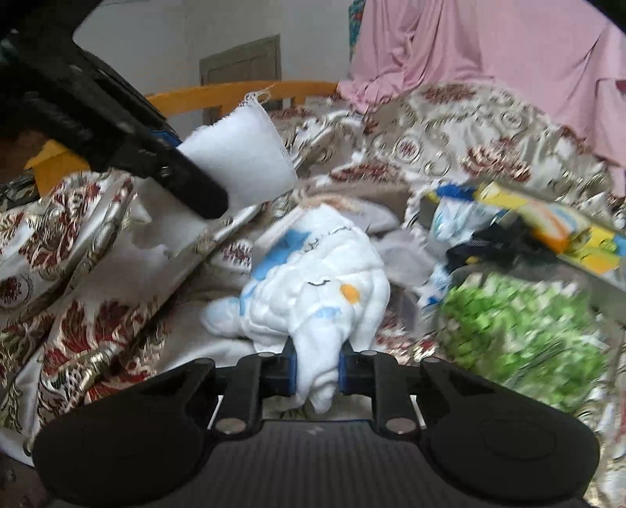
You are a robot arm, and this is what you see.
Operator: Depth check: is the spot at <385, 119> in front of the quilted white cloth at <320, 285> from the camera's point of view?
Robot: no
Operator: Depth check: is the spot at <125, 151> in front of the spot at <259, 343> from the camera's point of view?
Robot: yes
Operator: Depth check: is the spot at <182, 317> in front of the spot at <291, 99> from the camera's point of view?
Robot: yes
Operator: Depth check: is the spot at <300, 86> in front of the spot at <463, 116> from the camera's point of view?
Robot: no
